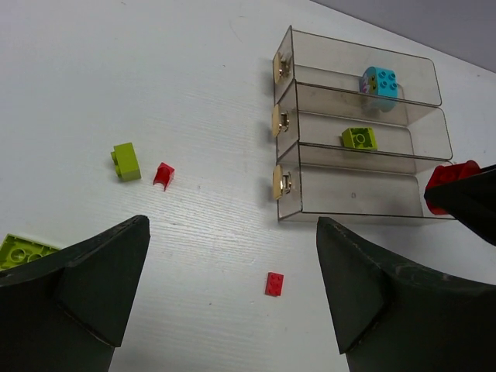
If the gripper closed right now aiming at the cyan lego @ [380, 81], on which side of the cyan lego @ [380, 81], from the camera's view, would the gripper close, left or right?
Answer:
left
If this photo were mirrored horizontally, which would appear on the left, the flat red lego @ [273, 284] or the yellow-green brick @ [125, 162]?
Answer:
the flat red lego
If the yellow-green brick @ [125, 162] were nudged toward the picture's centre line, which way would it travel, left or right?
Answer:
right
Trimming the image upward from its lower edge, which of the cyan lego @ [380, 81] or the flat red lego @ [273, 284] is the first to be trimmed off?
Answer:
the flat red lego
Moving rightward in the image from the cyan lego @ [380, 81], is the gripper heading toward or away from the flat red lego @ [273, 284]?
Answer:
away from
